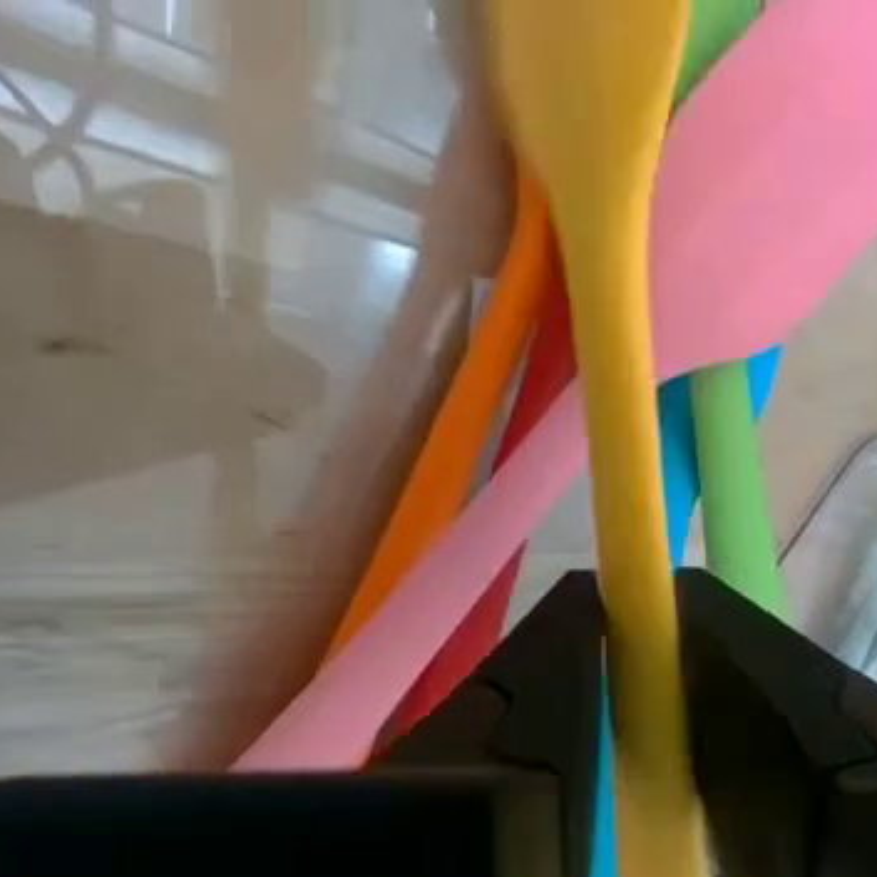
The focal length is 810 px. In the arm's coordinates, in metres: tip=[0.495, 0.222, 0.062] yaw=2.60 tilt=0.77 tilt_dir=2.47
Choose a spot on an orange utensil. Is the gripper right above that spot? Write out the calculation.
Orange utensil: pixel (463, 473)
Where the gripper would land: (500, 523)
Error right in the image: about -0.001 m
Error up in the image: about 0.006 m
Image right, in the arm's axes = (cos(yaw), sin(yaw)) = (cos(2.60), sin(2.60)) = (-0.857, 0.516)
Image up, in the arm's axes = (-sin(yaw), cos(yaw)) = (-0.516, -0.857)
Move = error right * image right + error up * image up = -0.001 * (-0.857, 0.516) + 0.006 * (-0.516, -0.857) = (-0.002, -0.006) m
New position = tip + move = (0.495, 0.222) + (-0.002, -0.006) = (0.493, 0.216) m
Length of the move = sqrt((-0.002)^2 + (-0.006)^2) = 0.006 m
Lined up (within 0.02 m)? 0.006 < 0.02, so yes
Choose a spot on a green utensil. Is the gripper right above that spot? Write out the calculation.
Green utensil: pixel (731, 508)
Where the gripper would land: (500, 523)
Error right in the image: about 0.027 m
Error up in the image: about 0.002 m
Image right, in the arm's axes = (cos(yaw), sin(yaw)) = (cos(2.60), sin(2.60)) = (-0.857, 0.516)
Image up, in the arm's axes = (-sin(yaw), cos(yaw)) = (-0.516, -0.857)
Move = error right * image right + error up * image up = 0.027 * (-0.857, 0.516) + 0.002 * (-0.516, -0.857) = (-0.024, 0.012) m
New position = tip + move = (0.495, 0.222) + (-0.024, 0.012) = (0.471, 0.234) m
Length of the move = sqrt((-0.024)^2 + 0.012^2) = 0.027 m
Lined up (within 0.02 m)? 0.027 >= 0.02, so no
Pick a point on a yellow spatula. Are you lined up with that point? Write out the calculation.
Yellow spatula: pixel (609, 373)
Where the gripper would land: (500, 523)
Error right in the image: about -0.005 m (measured in the arm's xy plane; from this camera angle, the point appears right of the landing spot)
Error up in the image: about 0.033 m
Image right, in the arm's axes = (cos(yaw), sin(yaw)) = (cos(2.60), sin(2.60)) = (-0.857, 0.516)
Image up, in the arm's axes = (-sin(yaw), cos(yaw)) = (-0.516, -0.857)
Move = error right * image right + error up * image up = -0.005 * (-0.857, 0.516) + 0.033 * (-0.516, -0.857) = (-0.013, -0.031) m
New position = tip + move = (0.495, 0.222) + (-0.013, -0.031) = (0.482, 0.191) m
Length of the move = sqrt((-0.013)^2 + (-0.031)^2) = 0.034 m
Lined up (within 0.02 m)? 0.034 >= 0.02, so no
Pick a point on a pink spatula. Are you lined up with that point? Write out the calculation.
Pink spatula: pixel (751, 224)
Where the gripper would land: (500, 523)
Error right in the image: about 0.033 m
Error up in the image: about 0.044 m
Image right, in the arm's axes = (cos(yaw), sin(yaw)) = (cos(2.60), sin(2.60)) = (-0.857, 0.516)
Image up, in the arm's axes = (-sin(yaw), cos(yaw)) = (-0.516, -0.857)
Move = error right * image right + error up * image up = 0.033 * (-0.857, 0.516) + 0.044 * (-0.516, -0.857) = (-0.051, -0.021) m
New position = tip + move = (0.495, 0.222) + (-0.051, -0.021) = (0.444, 0.201) m
Length of the move = sqrt((-0.051)^2 + (-0.021)^2) = 0.055 m
Lined up (within 0.02 m)? 0.055 >= 0.02, so no
